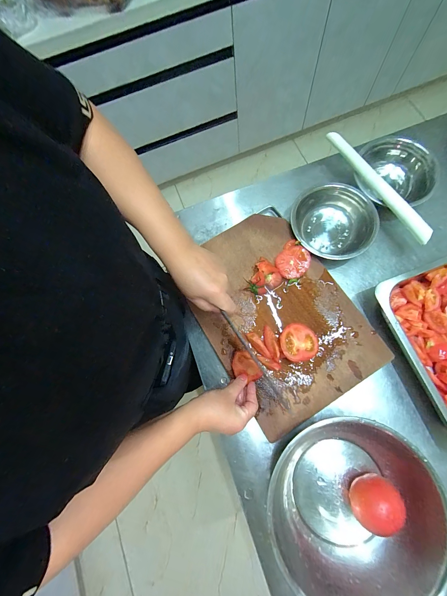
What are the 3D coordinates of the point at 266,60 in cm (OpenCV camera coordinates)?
(17.8, -96.4, 98.2)

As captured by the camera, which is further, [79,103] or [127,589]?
[127,589]

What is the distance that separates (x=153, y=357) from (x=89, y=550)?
49.82 inches

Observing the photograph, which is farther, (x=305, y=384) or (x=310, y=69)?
(x=310, y=69)

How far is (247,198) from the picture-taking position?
60.4 cm

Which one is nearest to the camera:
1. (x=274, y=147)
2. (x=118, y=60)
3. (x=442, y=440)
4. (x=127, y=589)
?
(x=442, y=440)

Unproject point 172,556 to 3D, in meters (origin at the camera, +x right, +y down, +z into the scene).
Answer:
(-0.207, 1.078, 1.084)

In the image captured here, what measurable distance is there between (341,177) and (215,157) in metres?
1.138

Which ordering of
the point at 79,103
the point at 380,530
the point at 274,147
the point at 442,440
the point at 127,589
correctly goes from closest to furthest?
the point at 79,103
the point at 380,530
the point at 442,440
the point at 127,589
the point at 274,147

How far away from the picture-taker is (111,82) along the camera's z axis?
2.939 ft

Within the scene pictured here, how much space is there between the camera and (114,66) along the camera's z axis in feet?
2.850

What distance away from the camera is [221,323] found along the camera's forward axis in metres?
0.496

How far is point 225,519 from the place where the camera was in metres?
1.092

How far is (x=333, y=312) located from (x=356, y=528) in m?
0.361

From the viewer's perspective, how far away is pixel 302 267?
495mm

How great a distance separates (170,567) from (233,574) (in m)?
0.262

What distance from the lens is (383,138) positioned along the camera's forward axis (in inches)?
21.35

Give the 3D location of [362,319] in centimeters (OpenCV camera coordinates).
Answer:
(27.1, 3.9, 47.2)

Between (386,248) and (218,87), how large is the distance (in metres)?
0.942

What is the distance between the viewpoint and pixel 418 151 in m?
0.496

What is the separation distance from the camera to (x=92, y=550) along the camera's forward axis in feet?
3.571

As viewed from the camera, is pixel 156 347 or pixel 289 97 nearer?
pixel 156 347

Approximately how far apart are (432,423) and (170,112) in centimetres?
130.7
